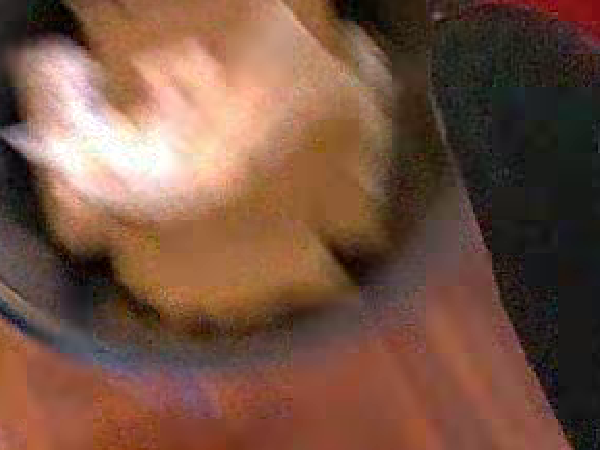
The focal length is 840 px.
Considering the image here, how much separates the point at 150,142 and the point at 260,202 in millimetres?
84

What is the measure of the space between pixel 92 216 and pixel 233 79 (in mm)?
131

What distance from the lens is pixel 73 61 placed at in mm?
544

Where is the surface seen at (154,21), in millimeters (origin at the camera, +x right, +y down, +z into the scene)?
(-98, -137, 553)

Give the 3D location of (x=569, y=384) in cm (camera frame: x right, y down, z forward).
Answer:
(2.4, 1.4, 8.4)

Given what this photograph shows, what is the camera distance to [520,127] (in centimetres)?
9.0

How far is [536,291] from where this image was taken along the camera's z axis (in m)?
0.09

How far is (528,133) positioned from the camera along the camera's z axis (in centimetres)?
8.8

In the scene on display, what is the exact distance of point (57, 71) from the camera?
53.8 cm

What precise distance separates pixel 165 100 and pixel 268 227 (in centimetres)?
11.0

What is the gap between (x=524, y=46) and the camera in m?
0.09

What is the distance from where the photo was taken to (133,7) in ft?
1.80

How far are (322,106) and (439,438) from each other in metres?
0.30

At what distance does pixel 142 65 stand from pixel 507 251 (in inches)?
19.36

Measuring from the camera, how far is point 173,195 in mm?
550

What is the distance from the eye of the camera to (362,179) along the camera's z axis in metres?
0.56

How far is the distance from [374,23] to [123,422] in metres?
0.38

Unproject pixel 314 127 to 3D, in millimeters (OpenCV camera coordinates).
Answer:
(9, -65, 565)
